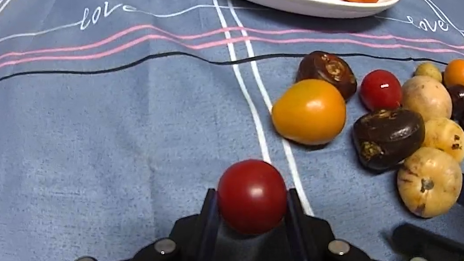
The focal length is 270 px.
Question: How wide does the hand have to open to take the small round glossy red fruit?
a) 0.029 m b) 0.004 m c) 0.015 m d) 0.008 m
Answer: a

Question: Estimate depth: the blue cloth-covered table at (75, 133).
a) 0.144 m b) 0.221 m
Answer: a

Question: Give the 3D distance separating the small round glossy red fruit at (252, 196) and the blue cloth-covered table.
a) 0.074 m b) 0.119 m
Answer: b

